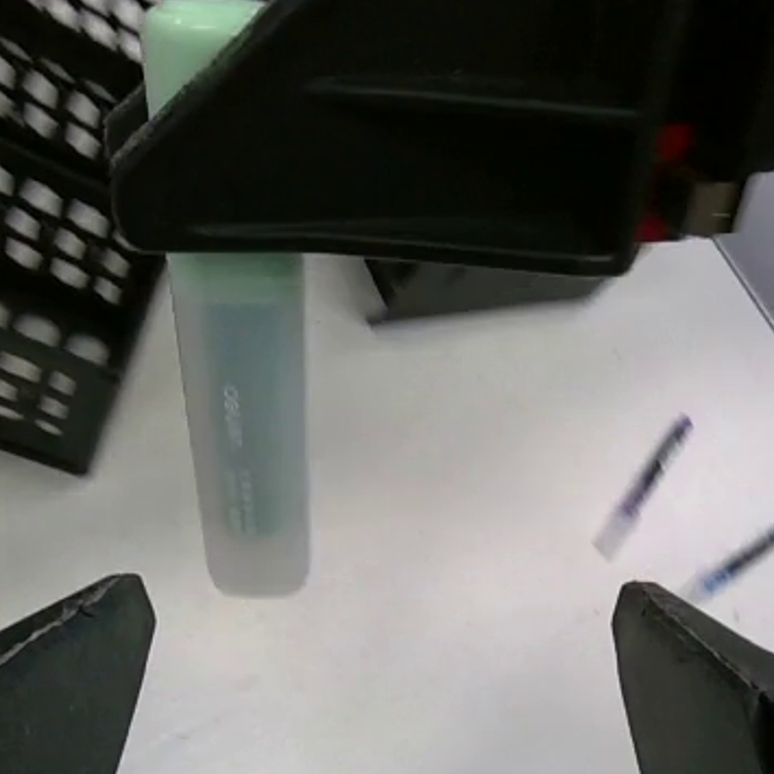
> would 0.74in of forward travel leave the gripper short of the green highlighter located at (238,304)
Yes.
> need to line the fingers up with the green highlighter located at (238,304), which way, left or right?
left
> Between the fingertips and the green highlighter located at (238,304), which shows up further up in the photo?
The green highlighter located at (238,304).
